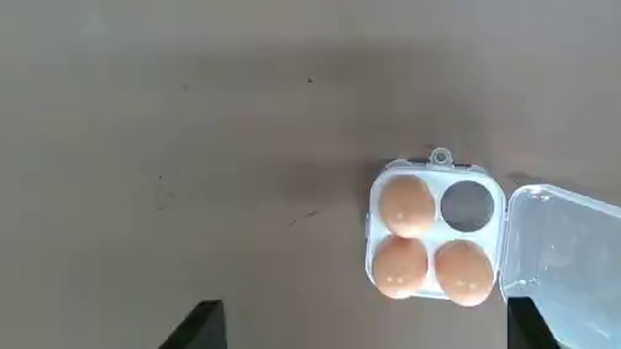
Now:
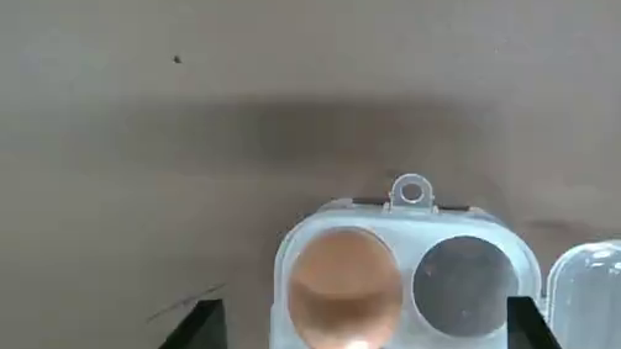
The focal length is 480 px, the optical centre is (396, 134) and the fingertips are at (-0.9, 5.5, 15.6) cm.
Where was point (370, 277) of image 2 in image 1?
[418, 200]
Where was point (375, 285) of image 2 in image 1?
[421, 204]
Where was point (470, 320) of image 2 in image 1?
[470, 223]
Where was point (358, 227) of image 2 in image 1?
[412, 175]
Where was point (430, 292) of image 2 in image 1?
[448, 209]
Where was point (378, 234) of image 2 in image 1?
[423, 179]
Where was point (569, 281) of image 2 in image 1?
[520, 205]
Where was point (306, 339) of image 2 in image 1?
[388, 227]
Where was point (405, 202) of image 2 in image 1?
[437, 163]
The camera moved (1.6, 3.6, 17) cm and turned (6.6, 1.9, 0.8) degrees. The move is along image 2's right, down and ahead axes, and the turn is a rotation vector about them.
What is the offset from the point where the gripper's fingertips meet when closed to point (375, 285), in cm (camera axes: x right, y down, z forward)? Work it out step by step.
Match in image 1: (421, 204)
Lens distortion: small
Corrected for the turn = (421, 204) rotated by (-6.6, -1.9, -0.8) degrees = (407, 261)
Disparity in x = 407 − 375 = 32 px
Pixels from centre = 407 − 396 = 11 px
Depth = (focal length × move right − pixels from centre × move ahead) ÷ disparity = (480 × 1.6 − 11 × 17) ÷ 32 = (768 − 187) ÷ 32 = 581 ÷ 32 = 18.2 cm
Right of the camera = (x − centre x) × depth ÷ focal length = (375 − 396) × 18.2 ÷ 480 = -0.8 cm
Down from the camera = (y − centre y) × depth ÷ focal length = (285 − 134) × 18.2 ÷ 480 = 5.7 cm
Offset = (right, down, depth) − fingertips = (-0.8, 5.7, 18.2) − (-0.9, 5.5, 15.6) = (0.1, 0.2, 2.6) cm
Between the fingers? no
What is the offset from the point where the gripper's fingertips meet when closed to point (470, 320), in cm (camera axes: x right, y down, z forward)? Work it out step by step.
Match in image 1: (470, 223)
Lens distortion: small
Corrected for the turn = (470, 223) rotated by (-6.6, -1.9, -0.8) degrees = (457, 280)
Disparity in y = 280 − 320 = -40 px
Pixels from centre = 280 − 134 = 146 px
Depth = (focal length × move down − pixels from centre × move ahead) ÷ disparity = (480 × 3.6 − 146 × 17) ÷ (-40) = (1728 − 2482) ÷ (-40) = -754 ÷ (-40) = 18.9 cm
Right of the camera = (x − centre x) × depth ÷ focal length = (470 − 396) × 18.9 ÷ 480 = 2.9 cm
Down from the camera = (y − centre y) × depth ÷ focal length = (320 − 134) × 18.9 ÷ 480 = 7.3 cm
Offset = (right, down, depth) − fingertips = (2.9, 7.3, 18.9) − (-0.9, 5.5, 15.6) = (3.8, 1.8, 3.3) cm
Between the fingers? no
